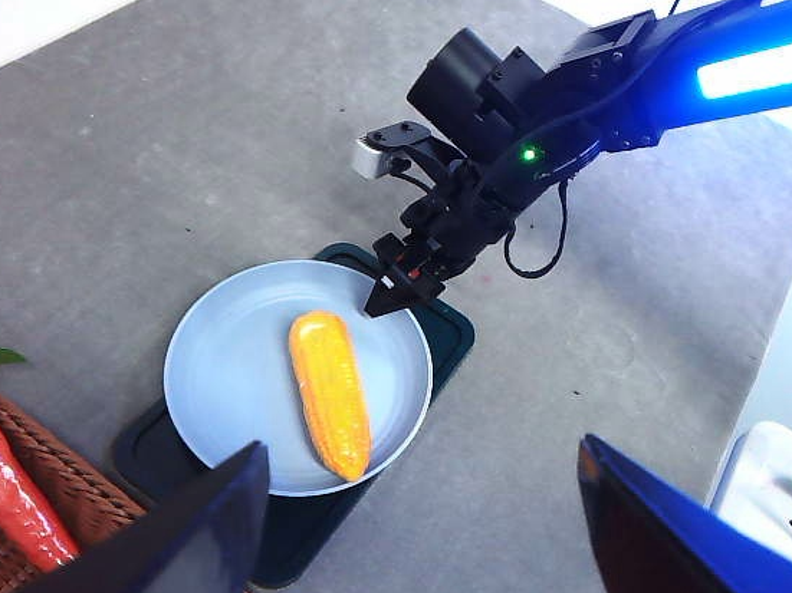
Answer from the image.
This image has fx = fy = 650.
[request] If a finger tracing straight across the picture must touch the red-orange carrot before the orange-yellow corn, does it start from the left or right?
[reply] left
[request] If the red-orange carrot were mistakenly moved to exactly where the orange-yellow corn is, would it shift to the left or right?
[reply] right
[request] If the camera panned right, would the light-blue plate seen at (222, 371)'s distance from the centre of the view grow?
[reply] yes
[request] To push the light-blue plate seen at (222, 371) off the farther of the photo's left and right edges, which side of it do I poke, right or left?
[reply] left
